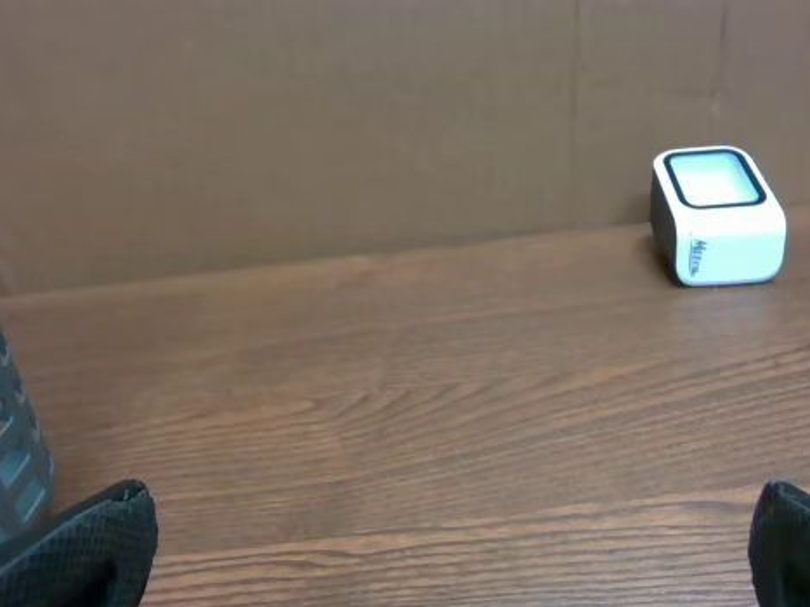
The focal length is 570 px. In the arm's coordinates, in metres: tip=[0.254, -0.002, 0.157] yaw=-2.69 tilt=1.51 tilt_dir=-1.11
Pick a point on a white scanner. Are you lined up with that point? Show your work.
White scanner: pixel (720, 221)
Where the gripper would land if lowered vertically: below the picture
Offset right in the picture ≈ 0.217 m
Offset up in the picture ≈ 0.372 m
Picture right, in the arm's axes = (cos(yaw), sin(yaw)) = (cos(-2.69), sin(-2.69)) = (-0.900, -0.436)
Picture up, in the arm's axes = (-sin(yaw), cos(yaw)) = (0.436, -0.900)
Move = offset right × picture right + offset up × picture up = 0.217 × (-0.900, -0.436) + 0.372 × (0.436, -0.900) = (-0.033, -0.429) m
New position = tip + move = (0.254, -0.002) + (-0.033, -0.429) = (0.221, -0.431) m
Length of the move = √((-0.033)² + (-0.429)²) = 0.430 m
Lined up (within 0.02 m)? 0.430 ≥ 0.02, so no
